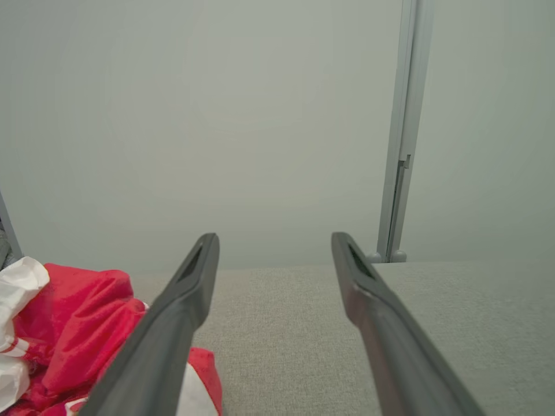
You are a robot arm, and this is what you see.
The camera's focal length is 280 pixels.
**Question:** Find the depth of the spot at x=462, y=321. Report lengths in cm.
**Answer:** 30.0 cm

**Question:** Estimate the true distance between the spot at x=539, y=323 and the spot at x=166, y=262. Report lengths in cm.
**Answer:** 73.3 cm

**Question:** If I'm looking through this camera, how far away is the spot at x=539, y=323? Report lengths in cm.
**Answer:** 29.1 cm

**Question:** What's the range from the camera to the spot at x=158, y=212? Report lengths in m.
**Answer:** 0.695 m

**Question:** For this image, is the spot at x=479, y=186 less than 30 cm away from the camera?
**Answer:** no

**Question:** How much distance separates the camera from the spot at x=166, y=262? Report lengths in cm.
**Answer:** 73.7 cm

